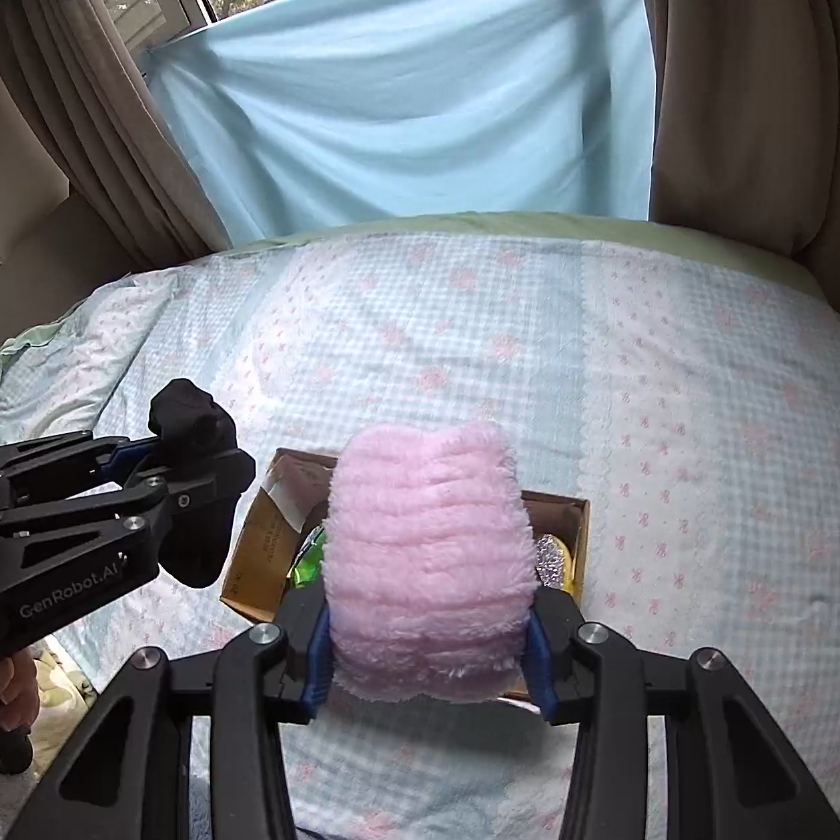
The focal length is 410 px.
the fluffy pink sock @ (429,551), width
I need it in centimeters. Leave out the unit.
5.2
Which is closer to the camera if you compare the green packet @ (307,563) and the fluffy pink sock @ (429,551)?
fluffy pink sock
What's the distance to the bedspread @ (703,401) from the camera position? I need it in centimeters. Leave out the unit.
43.3
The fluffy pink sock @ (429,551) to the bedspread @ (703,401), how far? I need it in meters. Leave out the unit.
0.498
